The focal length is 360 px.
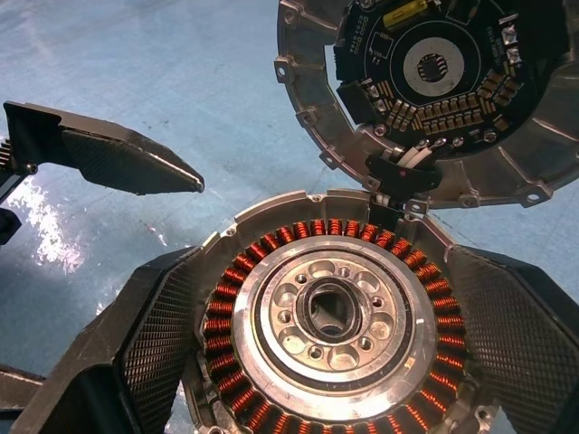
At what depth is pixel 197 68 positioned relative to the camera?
30.3 centimetres

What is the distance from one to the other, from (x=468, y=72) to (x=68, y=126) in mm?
129

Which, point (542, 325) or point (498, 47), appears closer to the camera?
point (542, 325)

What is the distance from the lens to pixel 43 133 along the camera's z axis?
0.132m

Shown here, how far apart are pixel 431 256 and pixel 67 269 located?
0.153 m

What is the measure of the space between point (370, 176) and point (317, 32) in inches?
2.00

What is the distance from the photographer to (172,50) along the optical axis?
34.4 cm

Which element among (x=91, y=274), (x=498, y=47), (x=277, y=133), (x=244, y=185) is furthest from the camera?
(x=277, y=133)

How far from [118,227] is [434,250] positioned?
143mm

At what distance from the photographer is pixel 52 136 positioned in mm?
132

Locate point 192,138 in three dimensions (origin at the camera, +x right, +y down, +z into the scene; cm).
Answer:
(-5.9, -5.0, 22.8)

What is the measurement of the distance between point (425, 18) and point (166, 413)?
112 millimetres

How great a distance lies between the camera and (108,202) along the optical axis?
0.187m

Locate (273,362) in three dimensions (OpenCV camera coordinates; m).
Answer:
(-0.003, 0.041, 0.101)

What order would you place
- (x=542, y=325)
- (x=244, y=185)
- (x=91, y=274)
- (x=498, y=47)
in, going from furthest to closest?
(x=244, y=185) → (x=91, y=274) → (x=498, y=47) → (x=542, y=325)

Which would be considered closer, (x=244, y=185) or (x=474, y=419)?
(x=474, y=419)

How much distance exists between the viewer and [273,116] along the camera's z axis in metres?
0.231

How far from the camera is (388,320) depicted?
10.6 cm

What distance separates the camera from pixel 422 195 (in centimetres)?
12.3

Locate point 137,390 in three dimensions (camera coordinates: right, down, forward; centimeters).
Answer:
(-2.6, 3.1, 6.3)

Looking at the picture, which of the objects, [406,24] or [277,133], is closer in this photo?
[406,24]

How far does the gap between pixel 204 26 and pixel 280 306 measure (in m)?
0.376

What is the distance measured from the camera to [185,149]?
221 millimetres
